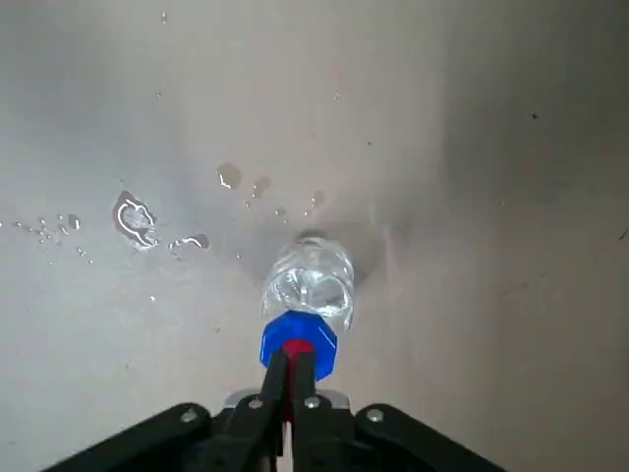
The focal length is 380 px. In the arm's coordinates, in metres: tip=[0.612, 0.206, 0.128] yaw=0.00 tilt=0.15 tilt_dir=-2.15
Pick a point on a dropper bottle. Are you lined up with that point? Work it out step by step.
Dropper bottle: at (306, 294)
Spot straight below the gripper: (308, 314)
Offset right in the image: about -0.002 m
Offset up in the image: about 0.010 m
Image right, in the arm's axes = (cos(yaw), sin(yaw)) = (cos(0.00), sin(0.00)) = (1.000, 0.000)
Image up, in the arm's axes = (-sin(yaw), cos(yaw)) = (0.000, 1.000)
Move = offset right * image right + offset up * image up = -0.002 * (1.000, 0.000) + 0.010 * (0.000, 1.000) = (-0.002, 0.010) m
Goal = tip + move = (0.612, 0.206) + (-0.002, 0.010) = (0.610, 0.216) m
Distance to move = sqrt((-0.002)^2 + 0.010^2) = 0.010 m
Lined up (within 0.02 m)? 0.010 < 0.02, so yes
